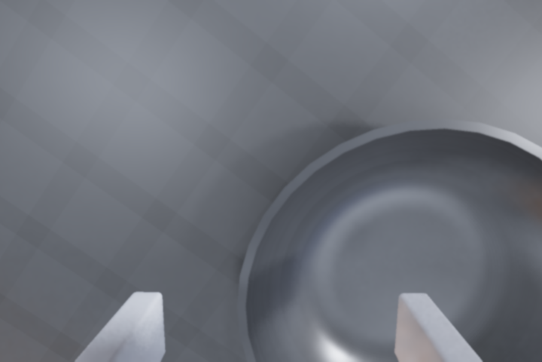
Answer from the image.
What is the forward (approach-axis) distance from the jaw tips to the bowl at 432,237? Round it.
Around 4 centimeters
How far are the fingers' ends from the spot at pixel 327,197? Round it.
Around 5 centimeters
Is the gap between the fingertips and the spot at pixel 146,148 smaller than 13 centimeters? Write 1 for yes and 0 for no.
1
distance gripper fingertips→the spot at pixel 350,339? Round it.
Around 6 centimeters
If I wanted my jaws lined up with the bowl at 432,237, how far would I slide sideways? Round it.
Right 6 centimeters
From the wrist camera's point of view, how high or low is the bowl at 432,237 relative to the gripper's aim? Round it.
Up 1 centimeter
